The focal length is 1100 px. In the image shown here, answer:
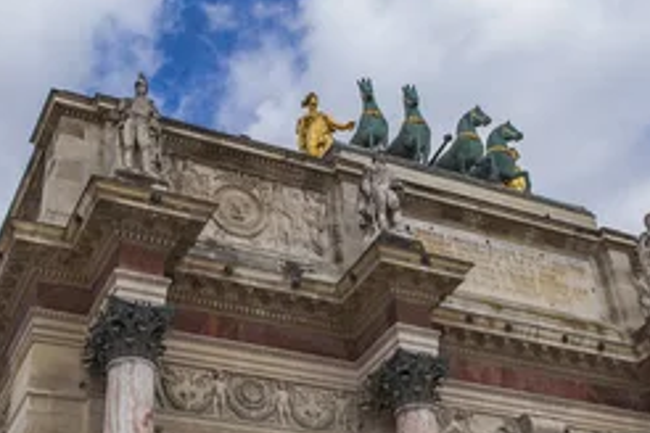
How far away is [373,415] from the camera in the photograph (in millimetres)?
17972

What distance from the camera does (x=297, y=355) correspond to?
18.2 m

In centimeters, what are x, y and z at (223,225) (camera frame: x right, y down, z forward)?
(-180, 17, 1951)

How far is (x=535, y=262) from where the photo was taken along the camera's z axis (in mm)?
22676

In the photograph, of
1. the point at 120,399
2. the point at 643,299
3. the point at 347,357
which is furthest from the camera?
the point at 643,299

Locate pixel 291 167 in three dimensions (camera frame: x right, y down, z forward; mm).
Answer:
(-625, -917, 20865)

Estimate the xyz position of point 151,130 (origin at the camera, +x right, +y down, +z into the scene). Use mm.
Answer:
(-2828, -1395, 18072)

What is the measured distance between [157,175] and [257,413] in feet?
13.4

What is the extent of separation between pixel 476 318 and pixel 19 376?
317 inches

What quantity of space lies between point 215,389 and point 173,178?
4185mm

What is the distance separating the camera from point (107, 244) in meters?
16.5

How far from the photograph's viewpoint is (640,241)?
23338 millimetres

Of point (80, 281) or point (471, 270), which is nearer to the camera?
point (80, 281)

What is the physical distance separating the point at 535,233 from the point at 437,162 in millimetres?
4448

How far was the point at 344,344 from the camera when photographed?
18.8 metres

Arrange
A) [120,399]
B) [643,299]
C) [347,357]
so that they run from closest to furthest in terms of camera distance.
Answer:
[120,399]
[347,357]
[643,299]

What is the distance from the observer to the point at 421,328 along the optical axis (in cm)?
1799

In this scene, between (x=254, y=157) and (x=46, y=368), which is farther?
(x=254, y=157)

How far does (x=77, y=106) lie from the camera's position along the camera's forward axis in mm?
19537

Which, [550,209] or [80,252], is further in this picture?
[550,209]

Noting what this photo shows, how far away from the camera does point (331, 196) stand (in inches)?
828

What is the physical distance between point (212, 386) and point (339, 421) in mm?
2222

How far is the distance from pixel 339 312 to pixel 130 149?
14.8ft
